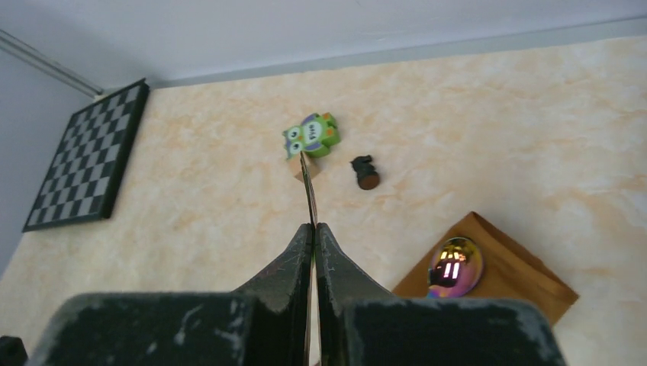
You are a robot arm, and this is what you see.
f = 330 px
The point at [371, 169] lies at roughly 0.35 m from the camera.
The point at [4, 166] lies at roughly 0.77 m from the camera.
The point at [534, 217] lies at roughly 0.27 m from the camera.
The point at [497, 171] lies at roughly 0.30 m from the camera.
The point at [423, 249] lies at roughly 0.31 m from the camera.
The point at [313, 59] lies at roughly 0.48 m from the camera.
